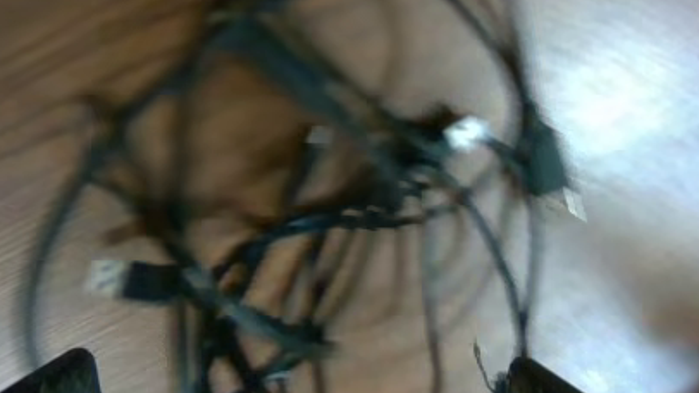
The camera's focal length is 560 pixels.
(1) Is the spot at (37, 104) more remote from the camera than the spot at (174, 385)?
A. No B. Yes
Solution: A
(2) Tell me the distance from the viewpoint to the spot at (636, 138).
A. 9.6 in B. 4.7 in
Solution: A
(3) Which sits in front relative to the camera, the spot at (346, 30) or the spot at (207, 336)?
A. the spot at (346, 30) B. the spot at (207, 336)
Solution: A
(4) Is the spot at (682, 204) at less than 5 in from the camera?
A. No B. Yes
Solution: A
